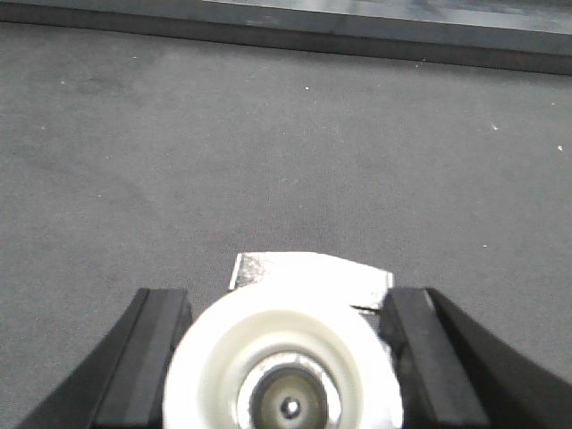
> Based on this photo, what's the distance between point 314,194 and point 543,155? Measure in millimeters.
370 mm.
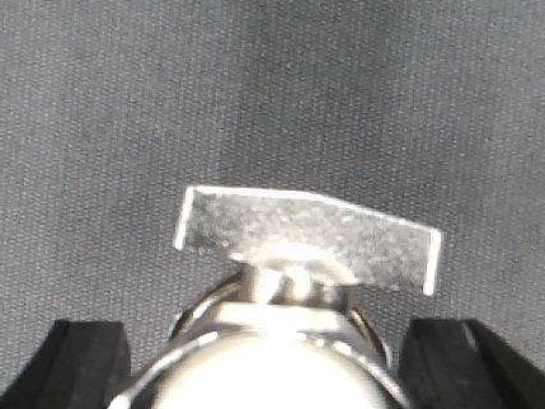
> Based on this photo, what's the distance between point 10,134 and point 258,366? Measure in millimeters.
162 mm.
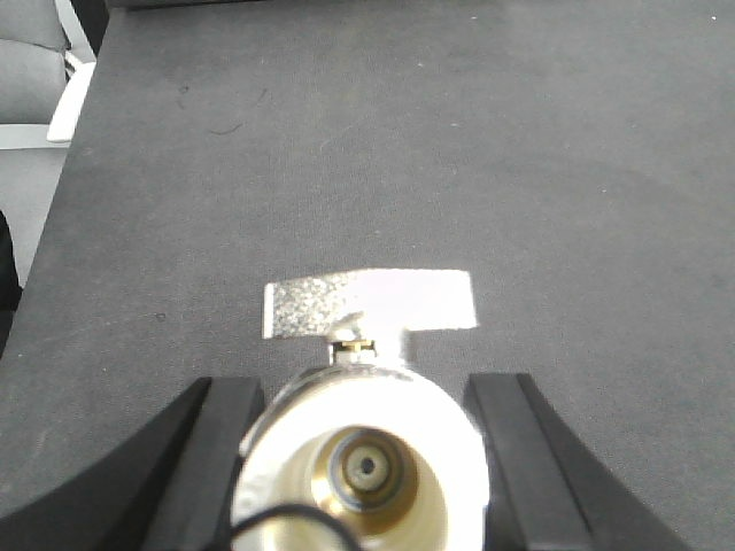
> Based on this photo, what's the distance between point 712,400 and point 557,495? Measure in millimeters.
433 mm.
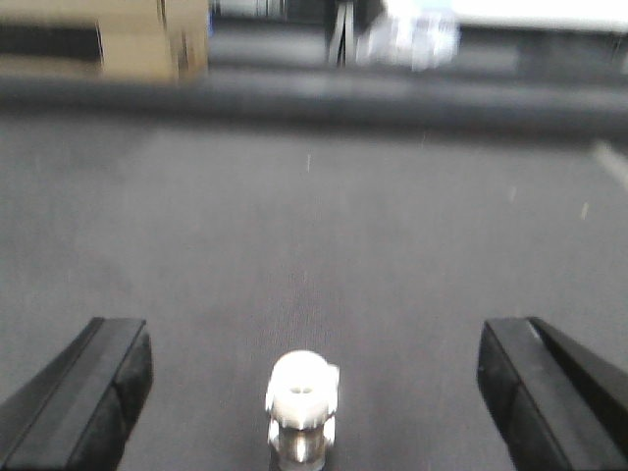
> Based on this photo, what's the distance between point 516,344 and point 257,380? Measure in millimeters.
354 mm.
